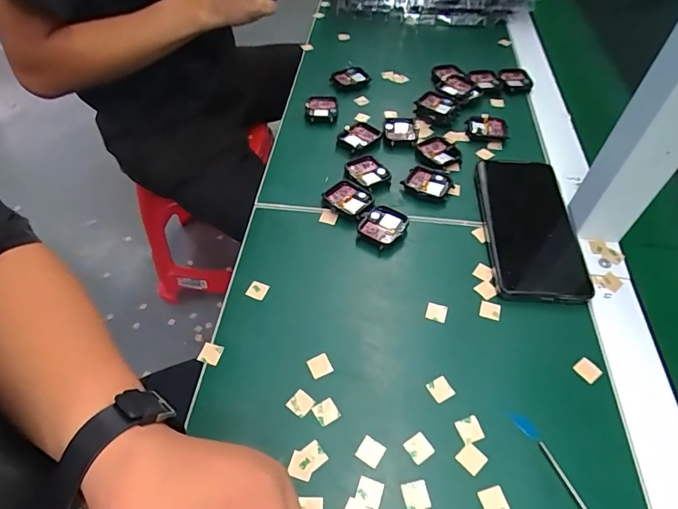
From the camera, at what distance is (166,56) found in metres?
0.658

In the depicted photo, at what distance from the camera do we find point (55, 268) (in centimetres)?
33.6

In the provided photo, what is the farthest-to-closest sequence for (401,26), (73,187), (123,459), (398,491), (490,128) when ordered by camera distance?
(73,187) > (401,26) > (490,128) > (398,491) > (123,459)

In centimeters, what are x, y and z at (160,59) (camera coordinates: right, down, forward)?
(-26.7, -29.1, 66.2)

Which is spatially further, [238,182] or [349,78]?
[238,182]

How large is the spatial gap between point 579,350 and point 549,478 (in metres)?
0.102

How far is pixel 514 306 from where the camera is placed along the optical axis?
14.45 inches

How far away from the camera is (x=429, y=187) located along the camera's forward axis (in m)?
0.444

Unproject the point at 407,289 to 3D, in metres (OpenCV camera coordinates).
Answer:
(0.059, 0.029, 0.376)

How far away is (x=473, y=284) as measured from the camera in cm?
38.3

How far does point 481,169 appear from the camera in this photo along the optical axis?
447mm

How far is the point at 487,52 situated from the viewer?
0.703 meters

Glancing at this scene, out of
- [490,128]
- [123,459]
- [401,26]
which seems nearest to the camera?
[123,459]

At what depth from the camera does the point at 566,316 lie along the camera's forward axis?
36.0cm

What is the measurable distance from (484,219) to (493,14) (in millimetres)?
432

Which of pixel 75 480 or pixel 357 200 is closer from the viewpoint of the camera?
pixel 75 480

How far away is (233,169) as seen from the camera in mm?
785

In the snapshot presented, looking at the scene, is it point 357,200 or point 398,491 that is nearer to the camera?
point 398,491

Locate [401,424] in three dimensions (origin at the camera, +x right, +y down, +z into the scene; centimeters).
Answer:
(4.3, 11.6, 30.4)

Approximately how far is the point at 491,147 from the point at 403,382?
0.302 m

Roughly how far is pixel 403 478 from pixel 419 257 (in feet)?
0.609

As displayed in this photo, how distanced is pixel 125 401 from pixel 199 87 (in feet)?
1.922

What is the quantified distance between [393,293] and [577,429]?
16.2 cm
